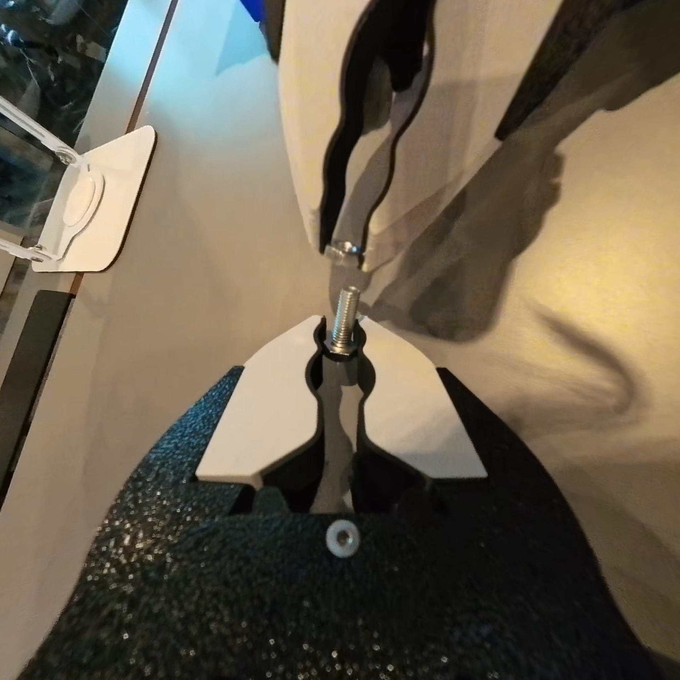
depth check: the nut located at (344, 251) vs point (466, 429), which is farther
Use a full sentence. Between the nut located at (344, 251) and point (466, 429), the one lying at greater depth is the nut located at (344, 251).
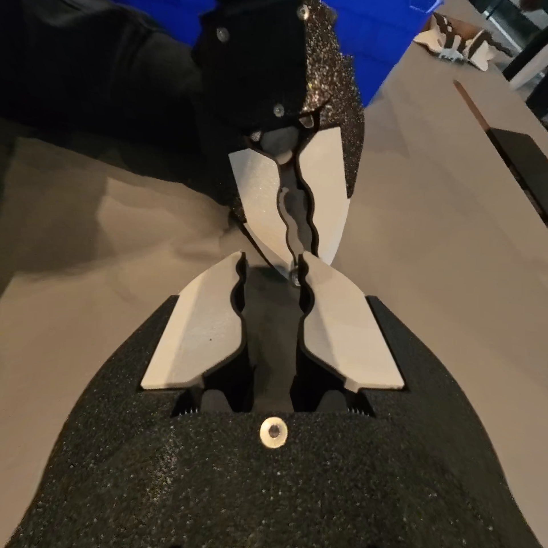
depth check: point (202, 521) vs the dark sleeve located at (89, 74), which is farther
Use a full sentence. Between point (202, 521) and the dark sleeve located at (89, 74), the one lying at greater depth is the dark sleeve located at (89, 74).
